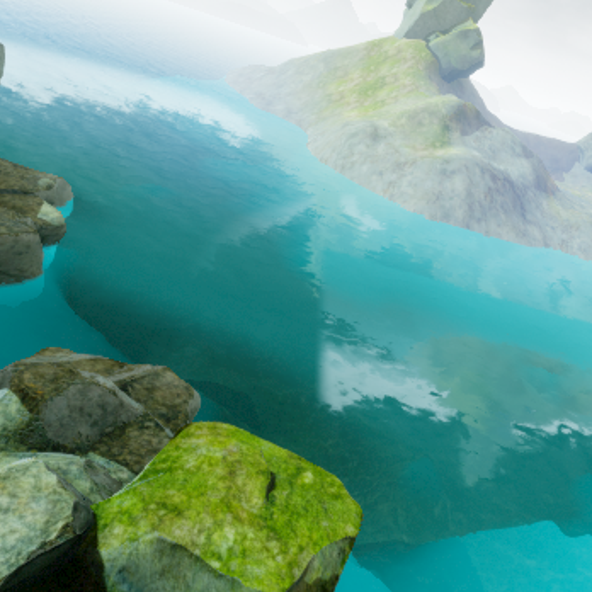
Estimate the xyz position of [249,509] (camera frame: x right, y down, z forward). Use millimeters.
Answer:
(-661, 3173, 8682)

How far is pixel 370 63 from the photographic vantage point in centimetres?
6118

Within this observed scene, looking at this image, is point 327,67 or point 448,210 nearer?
point 448,210

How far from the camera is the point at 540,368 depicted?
31.1 m

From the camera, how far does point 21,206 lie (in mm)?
20248

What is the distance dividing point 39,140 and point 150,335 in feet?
110

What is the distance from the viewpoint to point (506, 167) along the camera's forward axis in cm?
4575

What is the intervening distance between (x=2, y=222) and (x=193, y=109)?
48.4 meters

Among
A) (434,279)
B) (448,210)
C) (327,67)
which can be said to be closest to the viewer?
(434,279)

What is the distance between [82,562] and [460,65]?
63.8 metres

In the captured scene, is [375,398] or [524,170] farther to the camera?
[524,170]

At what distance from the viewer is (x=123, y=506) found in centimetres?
854

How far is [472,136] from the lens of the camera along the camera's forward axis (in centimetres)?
4650

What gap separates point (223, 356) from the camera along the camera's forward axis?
28.8m

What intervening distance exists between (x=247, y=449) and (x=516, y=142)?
154 ft

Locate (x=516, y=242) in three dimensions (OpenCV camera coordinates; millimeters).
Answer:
(17023, -4228, 40258)

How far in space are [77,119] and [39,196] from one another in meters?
41.2

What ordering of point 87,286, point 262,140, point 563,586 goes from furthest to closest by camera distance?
point 262,140
point 87,286
point 563,586

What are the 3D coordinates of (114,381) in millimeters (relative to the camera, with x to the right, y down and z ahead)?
(-4154, 1917, 13424)

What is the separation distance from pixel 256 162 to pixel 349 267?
2312cm

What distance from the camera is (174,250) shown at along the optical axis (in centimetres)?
3859

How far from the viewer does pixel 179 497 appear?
337 inches

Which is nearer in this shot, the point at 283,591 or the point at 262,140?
the point at 283,591
